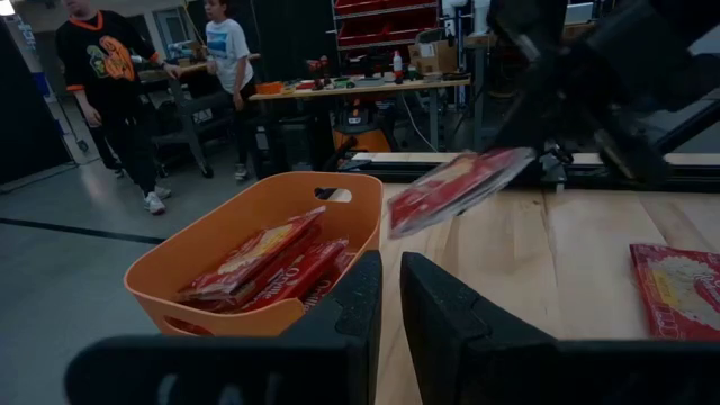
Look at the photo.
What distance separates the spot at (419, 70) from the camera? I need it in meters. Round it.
3.05 meters.
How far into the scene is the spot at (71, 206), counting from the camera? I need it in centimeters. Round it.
334 centimeters.
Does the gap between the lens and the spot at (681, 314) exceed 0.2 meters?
Yes.
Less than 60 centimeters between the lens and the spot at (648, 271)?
Yes.
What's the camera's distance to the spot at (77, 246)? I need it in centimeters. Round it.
259 centimeters.
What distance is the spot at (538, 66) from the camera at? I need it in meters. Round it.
0.28 meters.
